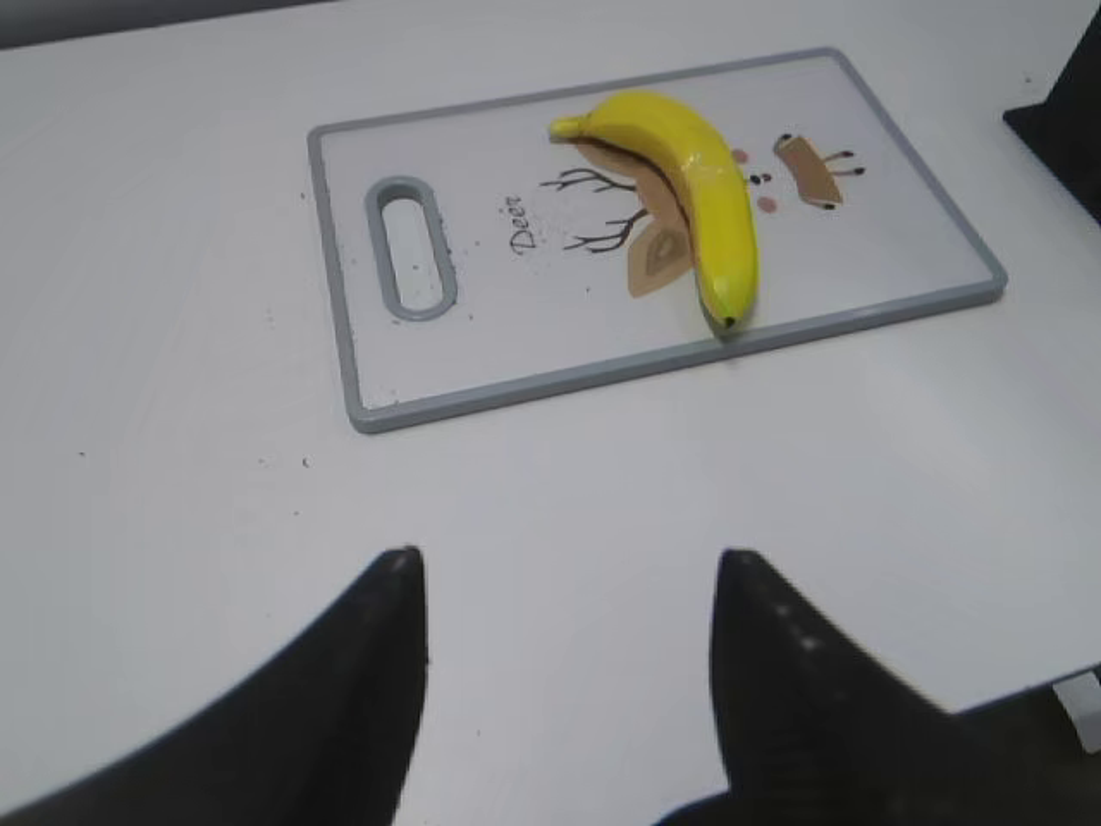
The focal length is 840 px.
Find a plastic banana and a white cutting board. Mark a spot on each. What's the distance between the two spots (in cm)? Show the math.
Plastic banana: pixel (647, 124), depth ~ 48.1 cm
White cutting board: pixel (544, 319), depth ~ 43.8 cm
Offset in the image plane ~ 12.8 cm
Depth offset = 48.1 - 43.8 = 4.3 cm
Distance = sqrt(offset in the image plane**2 + depth offset**2) = sqrt(12.8**2 + 4.3**2) = 13.5 cm
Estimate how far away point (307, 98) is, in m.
0.539
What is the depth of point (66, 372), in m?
0.420
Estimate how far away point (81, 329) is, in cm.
43.5
